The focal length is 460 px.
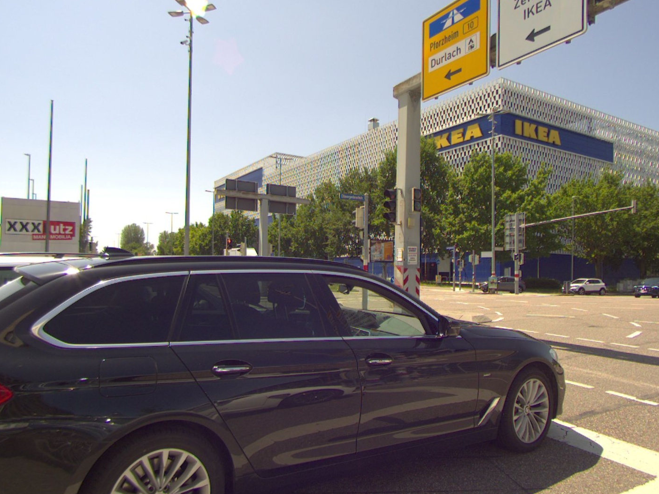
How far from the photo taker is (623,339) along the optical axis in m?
9.64

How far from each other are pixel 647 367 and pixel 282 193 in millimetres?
23706

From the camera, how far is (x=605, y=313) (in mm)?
15118

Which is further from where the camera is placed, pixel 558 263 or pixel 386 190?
pixel 558 263

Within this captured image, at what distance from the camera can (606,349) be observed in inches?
327

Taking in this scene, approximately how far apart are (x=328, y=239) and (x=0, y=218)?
157 feet

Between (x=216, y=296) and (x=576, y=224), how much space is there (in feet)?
203

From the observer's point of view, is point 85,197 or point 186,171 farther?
point 85,197

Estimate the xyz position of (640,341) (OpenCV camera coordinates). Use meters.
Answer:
(5.99, 1.77, 9.37)

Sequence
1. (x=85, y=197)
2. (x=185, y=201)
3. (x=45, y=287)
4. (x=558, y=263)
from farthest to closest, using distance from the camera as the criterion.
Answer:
1. (x=558, y=263)
2. (x=85, y=197)
3. (x=185, y=201)
4. (x=45, y=287)

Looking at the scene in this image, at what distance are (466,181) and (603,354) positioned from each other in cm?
4720

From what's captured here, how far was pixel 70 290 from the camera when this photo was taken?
2.08 m

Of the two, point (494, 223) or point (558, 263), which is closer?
point (494, 223)

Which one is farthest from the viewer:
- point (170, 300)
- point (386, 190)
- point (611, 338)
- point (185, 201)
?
point (185, 201)

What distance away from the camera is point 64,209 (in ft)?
107

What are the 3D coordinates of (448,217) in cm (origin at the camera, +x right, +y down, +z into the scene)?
(1361, -325, 5453)

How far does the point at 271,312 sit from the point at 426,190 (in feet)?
216

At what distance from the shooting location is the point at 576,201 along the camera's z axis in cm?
5353

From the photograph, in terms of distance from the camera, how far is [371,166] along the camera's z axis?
76.1 m

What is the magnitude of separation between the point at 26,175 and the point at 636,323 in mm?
61210

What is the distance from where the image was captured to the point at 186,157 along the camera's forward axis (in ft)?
75.0

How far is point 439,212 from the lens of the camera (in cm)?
5942

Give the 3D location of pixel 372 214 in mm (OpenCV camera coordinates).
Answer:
(6253, -4684, 69433)
